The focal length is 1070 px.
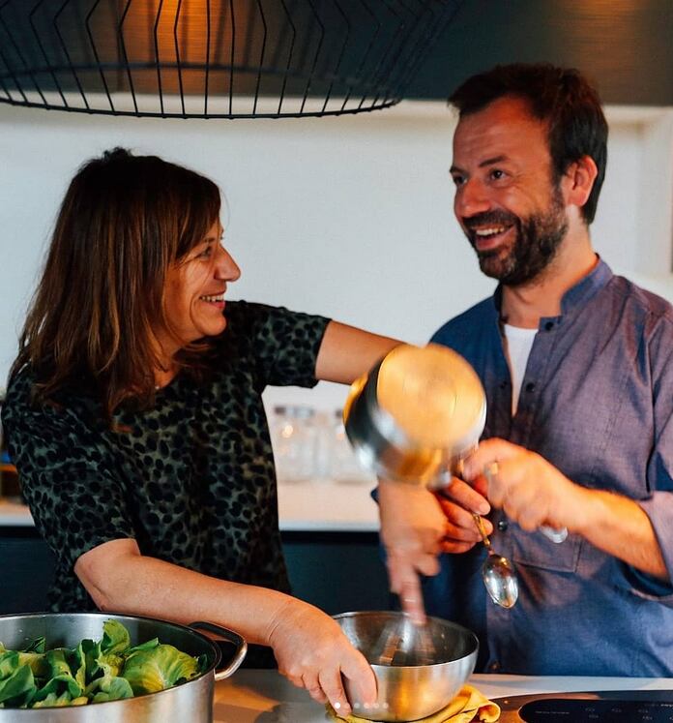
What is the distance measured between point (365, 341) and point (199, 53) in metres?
0.70

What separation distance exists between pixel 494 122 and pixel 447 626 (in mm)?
956

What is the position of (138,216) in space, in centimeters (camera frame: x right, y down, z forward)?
(-32, -23, 172)

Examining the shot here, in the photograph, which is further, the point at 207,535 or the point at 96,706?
the point at 207,535

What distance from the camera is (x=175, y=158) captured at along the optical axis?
10.6 ft

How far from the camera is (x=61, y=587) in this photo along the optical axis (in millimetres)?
1671

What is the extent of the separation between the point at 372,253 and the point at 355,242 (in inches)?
2.5

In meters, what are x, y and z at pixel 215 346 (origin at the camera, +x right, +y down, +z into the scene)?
(-0.21, -0.03, 1.84)

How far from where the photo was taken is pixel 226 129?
327 centimetres

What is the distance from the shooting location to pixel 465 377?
1281mm

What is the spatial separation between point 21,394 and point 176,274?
31cm

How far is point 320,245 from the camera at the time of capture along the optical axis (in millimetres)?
3293

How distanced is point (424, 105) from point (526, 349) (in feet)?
3.73

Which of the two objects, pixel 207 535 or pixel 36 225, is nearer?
pixel 207 535

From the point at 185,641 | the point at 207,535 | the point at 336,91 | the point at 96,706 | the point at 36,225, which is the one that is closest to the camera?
the point at 96,706

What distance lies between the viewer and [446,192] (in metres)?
3.30

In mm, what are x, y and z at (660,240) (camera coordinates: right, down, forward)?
(918, -342, 3025)

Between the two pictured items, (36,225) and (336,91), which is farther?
(36,225)

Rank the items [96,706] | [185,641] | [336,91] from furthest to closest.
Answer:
[336,91] > [185,641] > [96,706]

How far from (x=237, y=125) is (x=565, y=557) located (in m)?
1.97

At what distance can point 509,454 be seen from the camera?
4.68ft

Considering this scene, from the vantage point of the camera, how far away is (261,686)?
4.95 ft

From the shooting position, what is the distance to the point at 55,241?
5.83 ft
